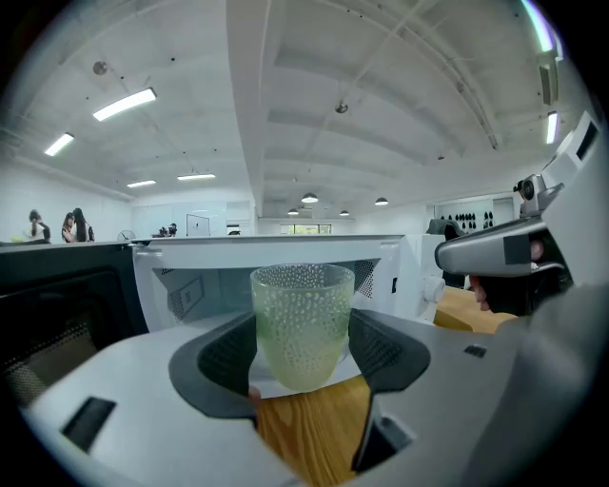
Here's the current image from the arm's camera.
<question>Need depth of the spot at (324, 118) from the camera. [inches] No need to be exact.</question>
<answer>That's 109 in.</answer>
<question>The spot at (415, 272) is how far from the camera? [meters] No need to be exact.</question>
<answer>It's 0.18 m away.</answer>
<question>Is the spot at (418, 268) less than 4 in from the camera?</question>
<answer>no</answer>
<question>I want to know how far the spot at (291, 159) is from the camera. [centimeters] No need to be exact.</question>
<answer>Approximately 422 cm.</answer>
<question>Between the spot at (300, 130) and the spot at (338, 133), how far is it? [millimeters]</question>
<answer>1016 mm or so.</answer>
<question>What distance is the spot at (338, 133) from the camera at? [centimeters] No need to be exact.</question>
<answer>Depth: 326 cm.</answer>
